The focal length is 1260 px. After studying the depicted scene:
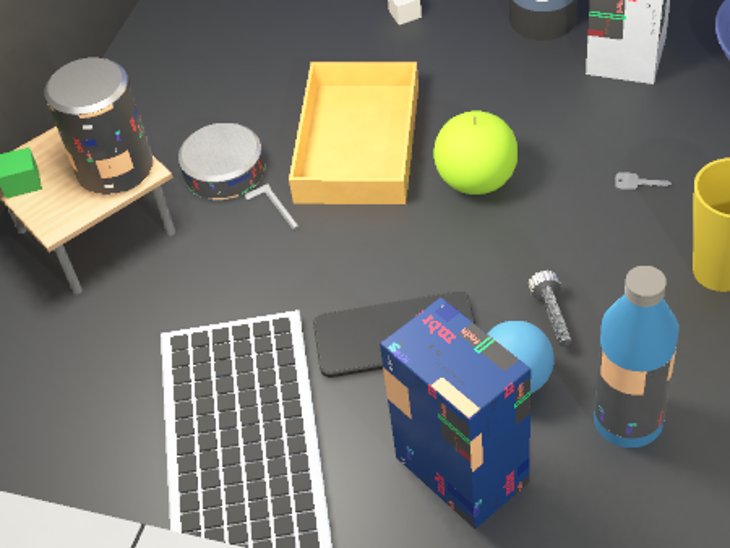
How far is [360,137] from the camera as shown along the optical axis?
1335mm

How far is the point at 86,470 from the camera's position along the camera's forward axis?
1101 millimetres

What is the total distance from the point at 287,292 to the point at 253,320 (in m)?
0.053

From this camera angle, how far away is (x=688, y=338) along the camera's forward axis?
1.130 meters

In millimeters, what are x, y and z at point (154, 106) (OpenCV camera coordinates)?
(-231, -184, 1402)

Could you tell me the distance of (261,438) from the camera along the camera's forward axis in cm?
108.8

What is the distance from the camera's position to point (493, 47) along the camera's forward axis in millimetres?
1413

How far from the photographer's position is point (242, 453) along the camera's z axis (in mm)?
1080

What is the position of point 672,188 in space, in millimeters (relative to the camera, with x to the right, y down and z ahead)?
(307, -85, 1250)

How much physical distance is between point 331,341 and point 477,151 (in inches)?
9.23

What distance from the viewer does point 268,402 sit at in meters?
1.110

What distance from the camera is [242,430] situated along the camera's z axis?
3.583 ft

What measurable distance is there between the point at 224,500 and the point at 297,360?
15.2 centimetres

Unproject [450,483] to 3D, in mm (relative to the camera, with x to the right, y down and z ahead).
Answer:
(69, 170, 1009)

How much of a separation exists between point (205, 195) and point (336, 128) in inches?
6.36

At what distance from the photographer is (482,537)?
1021 mm
